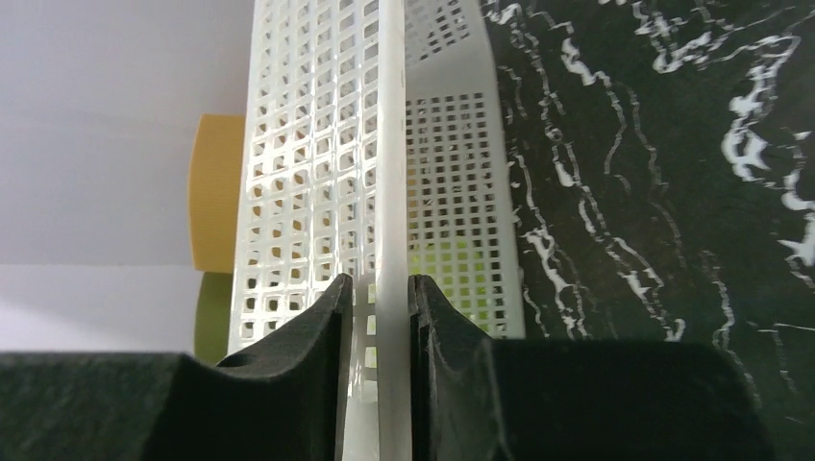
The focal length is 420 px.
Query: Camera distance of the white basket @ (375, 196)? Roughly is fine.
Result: 15 centimeters
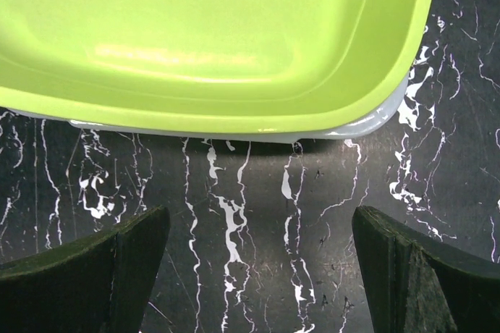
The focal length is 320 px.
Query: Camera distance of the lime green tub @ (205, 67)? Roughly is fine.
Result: 22 centimeters
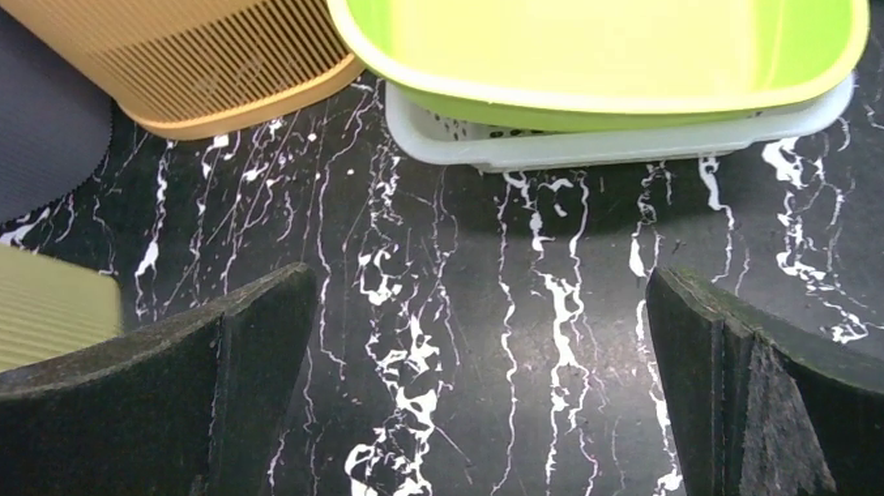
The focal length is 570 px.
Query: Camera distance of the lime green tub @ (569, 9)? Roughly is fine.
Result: 38 centimeters
